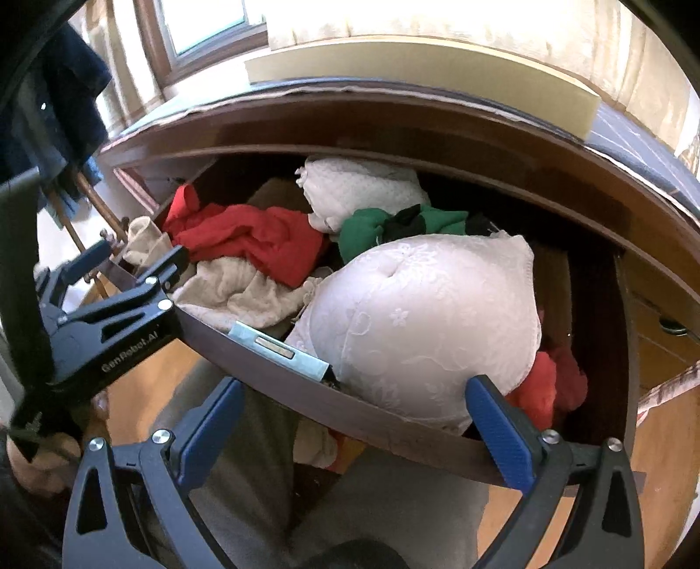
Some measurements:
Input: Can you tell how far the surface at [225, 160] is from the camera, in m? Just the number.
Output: 0.256
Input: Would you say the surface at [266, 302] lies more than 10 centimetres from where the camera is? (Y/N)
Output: Y
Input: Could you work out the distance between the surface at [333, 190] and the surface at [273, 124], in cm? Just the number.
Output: 8.1
